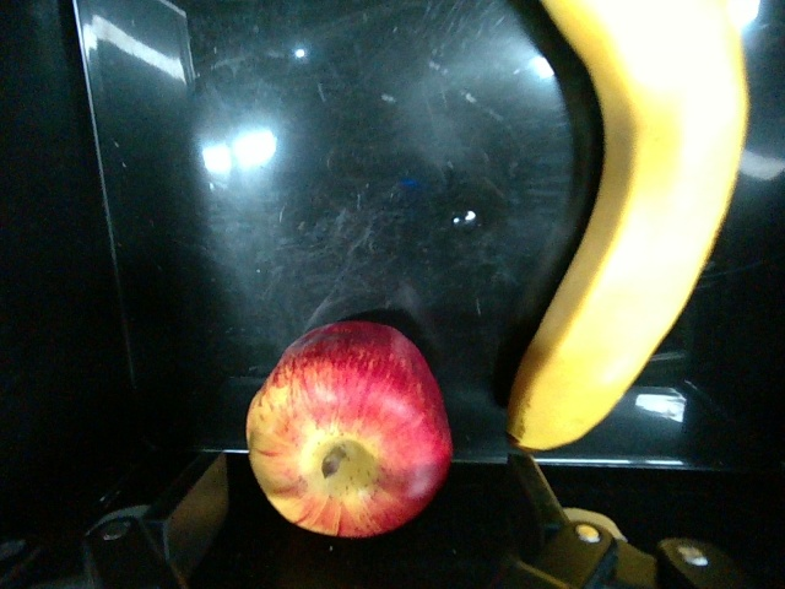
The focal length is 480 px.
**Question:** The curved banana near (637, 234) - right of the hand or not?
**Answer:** yes

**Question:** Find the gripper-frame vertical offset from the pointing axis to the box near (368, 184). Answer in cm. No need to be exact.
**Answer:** Move 11 cm up.

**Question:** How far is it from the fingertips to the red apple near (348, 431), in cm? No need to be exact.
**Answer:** That's about 3 cm.

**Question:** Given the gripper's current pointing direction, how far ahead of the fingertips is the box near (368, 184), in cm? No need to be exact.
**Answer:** The box near (368, 184) is 3 cm ahead.

